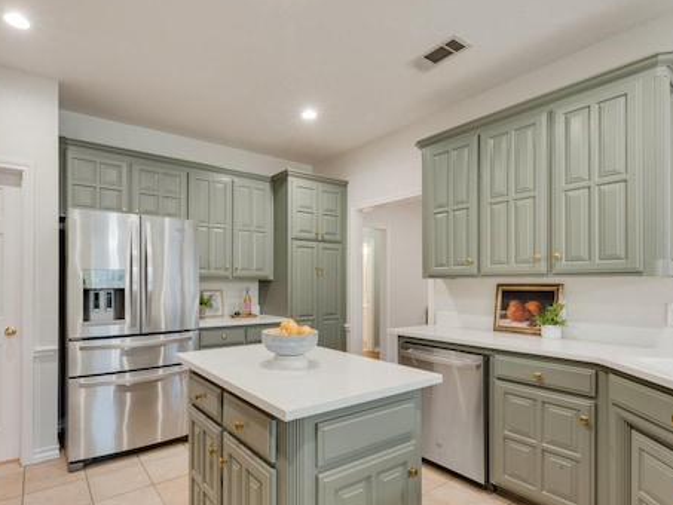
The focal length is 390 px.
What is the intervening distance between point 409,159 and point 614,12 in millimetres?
1776

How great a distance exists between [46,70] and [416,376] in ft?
10.6

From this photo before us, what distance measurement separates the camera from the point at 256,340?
3711 millimetres

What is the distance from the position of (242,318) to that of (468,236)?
7.74 ft

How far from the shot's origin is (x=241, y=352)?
1959 millimetres

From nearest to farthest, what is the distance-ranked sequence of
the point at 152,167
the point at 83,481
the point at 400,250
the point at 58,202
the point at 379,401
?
1. the point at 379,401
2. the point at 83,481
3. the point at 58,202
4. the point at 152,167
5. the point at 400,250

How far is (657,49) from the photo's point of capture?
8.38ft

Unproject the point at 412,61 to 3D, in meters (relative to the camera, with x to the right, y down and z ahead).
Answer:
(0.50, -1.32, 2.89)

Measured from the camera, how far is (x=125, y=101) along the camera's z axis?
3.23 meters

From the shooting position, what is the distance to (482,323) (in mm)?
3225

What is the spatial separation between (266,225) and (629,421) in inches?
132

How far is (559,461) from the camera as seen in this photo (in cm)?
221

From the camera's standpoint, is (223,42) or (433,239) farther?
(433,239)

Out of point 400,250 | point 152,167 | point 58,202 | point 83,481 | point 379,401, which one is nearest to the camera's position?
point 379,401

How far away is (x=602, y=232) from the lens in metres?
2.42

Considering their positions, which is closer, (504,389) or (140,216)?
(504,389)

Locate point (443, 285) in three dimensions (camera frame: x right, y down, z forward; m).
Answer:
(0.90, 0.30, 3.52)

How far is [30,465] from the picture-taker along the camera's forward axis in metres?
2.52

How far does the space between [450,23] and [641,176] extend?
135 cm

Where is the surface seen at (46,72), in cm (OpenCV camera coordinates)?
(-214, -133, 272)

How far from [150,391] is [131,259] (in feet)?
3.46

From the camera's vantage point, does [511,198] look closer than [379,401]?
No

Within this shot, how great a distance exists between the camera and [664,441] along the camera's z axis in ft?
5.81
